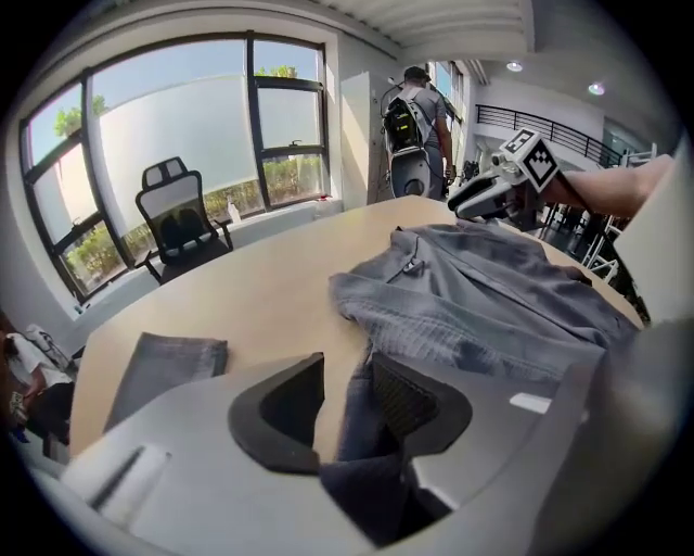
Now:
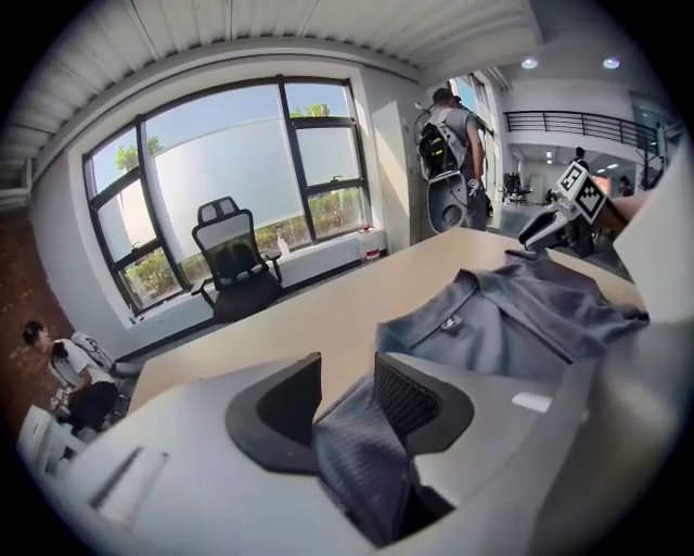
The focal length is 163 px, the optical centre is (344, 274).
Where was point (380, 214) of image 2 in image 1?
[338, 184]
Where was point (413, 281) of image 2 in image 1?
[371, 233]
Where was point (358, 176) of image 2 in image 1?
[319, 142]
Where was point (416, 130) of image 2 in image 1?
[384, 103]
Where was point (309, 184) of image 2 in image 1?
[266, 146]
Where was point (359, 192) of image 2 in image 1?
[318, 160]
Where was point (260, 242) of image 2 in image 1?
[209, 210]
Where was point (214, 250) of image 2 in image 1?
[159, 218]
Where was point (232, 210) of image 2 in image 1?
[180, 171]
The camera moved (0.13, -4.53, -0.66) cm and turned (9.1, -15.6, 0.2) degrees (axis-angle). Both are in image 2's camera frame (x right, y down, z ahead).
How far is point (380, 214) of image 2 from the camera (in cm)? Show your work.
In image 1: (338, 184)
Lens distortion: too large to triangulate
Estimated depth ~ 213.7 cm
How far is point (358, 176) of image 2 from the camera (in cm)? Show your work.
In image 1: (319, 142)
Lens distortion: too large to triangulate
Estimated depth ~ 207.7 cm
